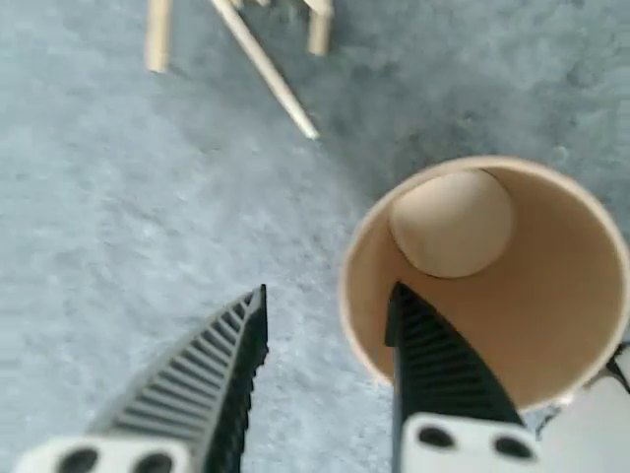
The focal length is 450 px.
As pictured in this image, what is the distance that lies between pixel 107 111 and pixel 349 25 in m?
0.113

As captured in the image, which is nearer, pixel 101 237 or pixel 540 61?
pixel 540 61

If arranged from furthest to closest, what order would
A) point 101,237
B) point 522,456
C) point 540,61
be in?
point 101,237 → point 540,61 → point 522,456

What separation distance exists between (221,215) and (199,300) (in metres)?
0.050

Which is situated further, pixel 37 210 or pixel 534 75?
pixel 37 210

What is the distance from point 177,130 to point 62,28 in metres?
0.065

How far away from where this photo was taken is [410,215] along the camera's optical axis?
0.185 m

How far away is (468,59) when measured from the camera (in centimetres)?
16.8

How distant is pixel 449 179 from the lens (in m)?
0.180

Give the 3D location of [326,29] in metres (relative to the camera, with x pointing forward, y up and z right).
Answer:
(0.170, 0.077, 0.008)

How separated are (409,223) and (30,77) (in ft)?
0.597

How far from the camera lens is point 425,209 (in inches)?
7.24

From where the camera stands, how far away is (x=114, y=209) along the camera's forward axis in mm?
221

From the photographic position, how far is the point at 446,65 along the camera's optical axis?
170 mm

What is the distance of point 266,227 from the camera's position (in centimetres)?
20.3

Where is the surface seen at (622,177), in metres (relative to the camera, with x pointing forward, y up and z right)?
(0.177, 0.022, 0.125)

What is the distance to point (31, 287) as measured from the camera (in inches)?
9.77

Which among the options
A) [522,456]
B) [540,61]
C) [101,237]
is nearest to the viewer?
[522,456]

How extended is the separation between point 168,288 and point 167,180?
2.26 inches

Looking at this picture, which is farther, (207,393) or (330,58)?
(330,58)

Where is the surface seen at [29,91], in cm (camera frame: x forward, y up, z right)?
(20.7, 6.5, -12.7)

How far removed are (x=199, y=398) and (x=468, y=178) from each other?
13.6 centimetres

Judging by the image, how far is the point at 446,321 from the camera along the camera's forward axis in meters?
0.111
